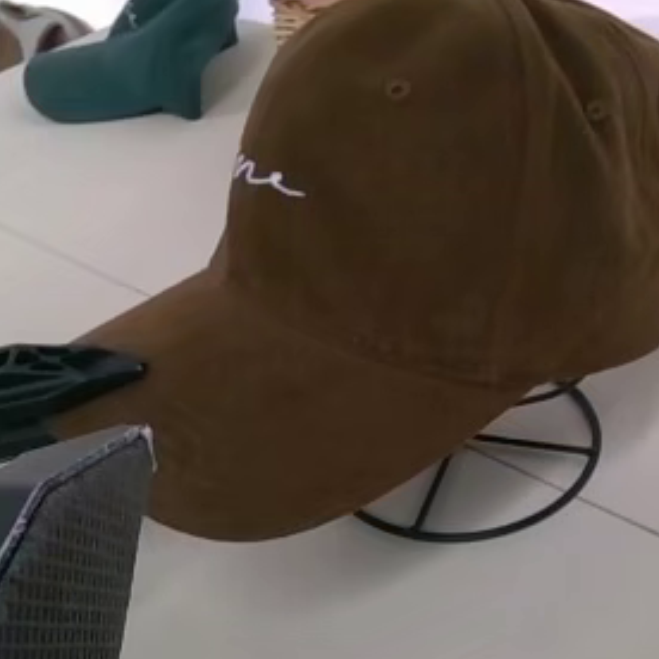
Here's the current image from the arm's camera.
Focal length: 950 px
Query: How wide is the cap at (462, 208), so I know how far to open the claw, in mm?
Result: Approximately 127 millimeters
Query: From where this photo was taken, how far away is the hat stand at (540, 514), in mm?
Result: Approximately 381 millimeters
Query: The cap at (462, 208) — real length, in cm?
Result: Approximately 21 centimeters
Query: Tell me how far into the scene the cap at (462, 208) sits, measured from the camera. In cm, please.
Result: Approximately 29 centimeters
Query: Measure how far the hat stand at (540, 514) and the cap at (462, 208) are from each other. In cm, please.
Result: Approximately 15 centimeters
